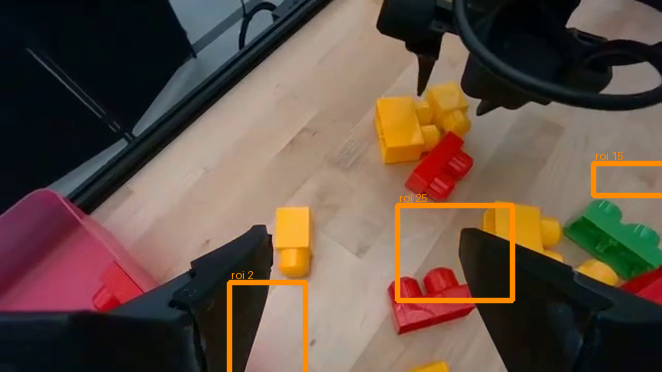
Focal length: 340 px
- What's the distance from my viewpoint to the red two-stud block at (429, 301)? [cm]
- The distance between the lens and the red two-stud block at (429, 301) is 26.5 centimeters.
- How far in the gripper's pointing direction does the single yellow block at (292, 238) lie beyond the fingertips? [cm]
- The forward offset of the single yellow block at (292, 238) from the gripper's fingertips along the gripper's pointing direction is 16.5 centimeters.
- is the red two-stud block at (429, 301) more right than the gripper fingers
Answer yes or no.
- yes
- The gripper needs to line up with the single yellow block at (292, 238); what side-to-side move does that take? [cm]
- With respect to the gripper tips, the lateral displacement of the single yellow block at (292, 238) is 4.7 centimeters to the left.
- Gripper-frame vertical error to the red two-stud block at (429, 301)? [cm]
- The up/down offset of the red two-stud block at (429, 301) from the tool axis, in the end effector's frame, is 11.9 centimeters down.
